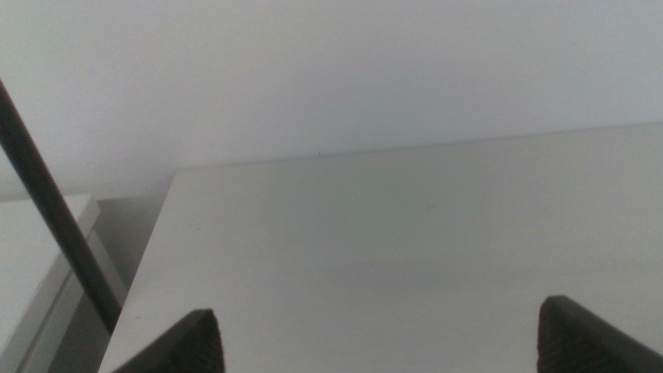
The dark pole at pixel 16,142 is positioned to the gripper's left.
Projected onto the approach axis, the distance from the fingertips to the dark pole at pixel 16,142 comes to 0.24 metres.
